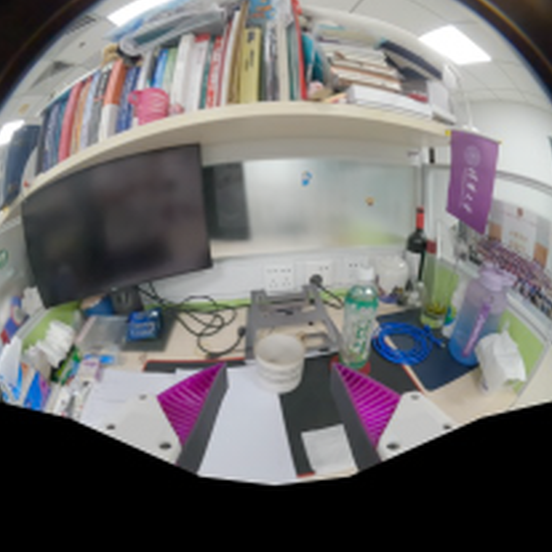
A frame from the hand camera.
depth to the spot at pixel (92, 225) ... 41.3 cm
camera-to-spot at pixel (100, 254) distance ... 44.7 cm
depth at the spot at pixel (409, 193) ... 61.9 cm
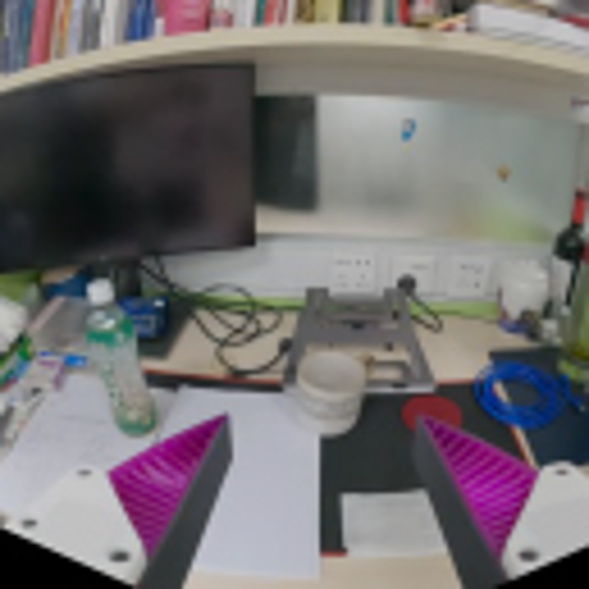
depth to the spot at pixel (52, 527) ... 6.9 cm
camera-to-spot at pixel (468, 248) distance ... 70.8 cm
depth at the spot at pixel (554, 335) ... 58.2 cm
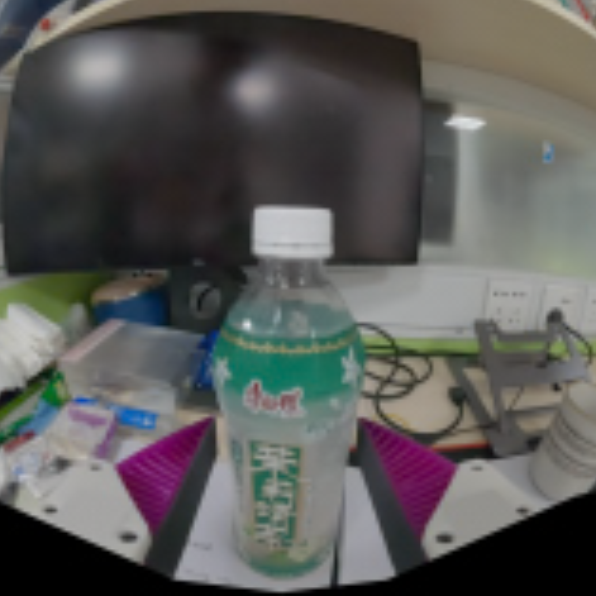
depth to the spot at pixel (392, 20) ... 28.5 cm
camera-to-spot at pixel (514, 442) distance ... 26.2 cm
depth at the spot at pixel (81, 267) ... 33.7 cm
